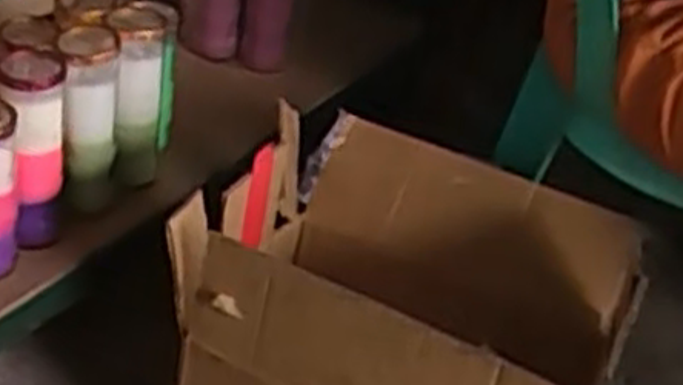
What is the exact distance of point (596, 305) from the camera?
49.20 inches

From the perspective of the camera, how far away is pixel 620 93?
3.687 ft

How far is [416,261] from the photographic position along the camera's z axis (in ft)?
4.206

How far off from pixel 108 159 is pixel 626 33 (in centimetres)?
61.0

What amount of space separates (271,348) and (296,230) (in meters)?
0.267

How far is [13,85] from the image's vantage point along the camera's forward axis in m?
1.180

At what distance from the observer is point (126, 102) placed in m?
1.349

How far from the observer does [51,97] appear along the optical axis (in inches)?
46.53

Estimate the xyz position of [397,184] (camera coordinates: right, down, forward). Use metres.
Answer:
(0.063, -0.010, 1.293)

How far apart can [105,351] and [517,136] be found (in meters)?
0.526

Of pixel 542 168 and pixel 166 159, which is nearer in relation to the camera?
pixel 542 168

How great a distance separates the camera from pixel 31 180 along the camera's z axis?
47.61 inches

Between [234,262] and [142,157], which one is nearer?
[234,262]

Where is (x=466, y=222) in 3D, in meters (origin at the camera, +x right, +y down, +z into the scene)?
(0.138, 0.033, 1.277)

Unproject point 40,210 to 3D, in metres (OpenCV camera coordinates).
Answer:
(-0.340, 0.021, 1.255)

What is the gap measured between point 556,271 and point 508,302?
6.3 centimetres

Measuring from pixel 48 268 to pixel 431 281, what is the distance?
0.432 m

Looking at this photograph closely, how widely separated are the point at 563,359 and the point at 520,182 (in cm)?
20.0

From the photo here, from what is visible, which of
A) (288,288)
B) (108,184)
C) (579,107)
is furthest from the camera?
(108,184)

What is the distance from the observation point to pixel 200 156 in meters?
1.503

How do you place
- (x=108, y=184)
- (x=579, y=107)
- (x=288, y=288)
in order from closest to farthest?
(x=288, y=288) < (x=579, y=107) < (x=108, y=184)

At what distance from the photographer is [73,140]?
51.15 inches

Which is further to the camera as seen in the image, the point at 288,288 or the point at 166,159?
the point at 166,159
